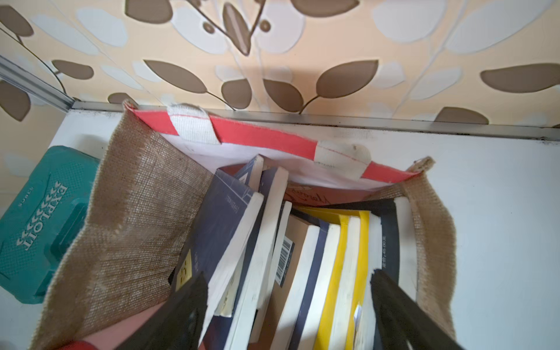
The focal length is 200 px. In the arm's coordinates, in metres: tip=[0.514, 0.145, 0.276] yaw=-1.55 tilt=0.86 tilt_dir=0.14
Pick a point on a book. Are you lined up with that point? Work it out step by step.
Book: at (302, 232)
Spot straight below the gripper: (299, 271)
Error right in the picture ≈ 0.004 m
Error up in the picture ≈ 0.033 m
Picture right, in the arm's axes = (cos(yaw), sin(yaw)) = (cos(-1.55), sin(-1.55)) = (0.021, -1.000)
Picture up, in the arm's axes = (-sin(yaw), cos(yaw)) = (1.000, 0.021)
Move = error right × picture right + error up × picture up = 0.004 × (0.021, -1.000) + 0.033 × (1.000, 0.021) = (0.033, -0.003) m
Goal = tip + move = (0.514, 0.145) + (0.033, -0.003) = (0.547, 0.142) m
Length of the move = √(0.033² + (-0.003)²) = 0.033 m
Lined up (within 0.02 m)? 0.033 ≥ 0.02, so no
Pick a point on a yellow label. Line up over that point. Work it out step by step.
Yellow label: at (185, 271)
Spot straight below the gripper: (299, 271)
Error right in the picture ≈ -0.125 m
Error up in the picture ≈ -0.002 m
Picture right, in the arm's axes = (cos(yaw), sin(yaw)) = (cos(-1.55), sin(-1.55)) = (0.021, -1.000)
Picture up, in the arm's axes = (-sin(yaw), cos(yaw)) = (1.000, 0.021)
Move = error right × picture right + error up × picture up = -0.125 × (0.021, -1.000) + (-0.002) × (1.000, 0.021) = (-0.005, 0.125) m
Goal = tip + move = (0.514, 0.145) + (-0.005, 0.125) = (0.509, 0.270) m
Length of the move = √((-0.005)² + 0.125²) = 0.125 m
Lined up before moving (within 0.02 m)? 0.125 ≥ 0.02, so no
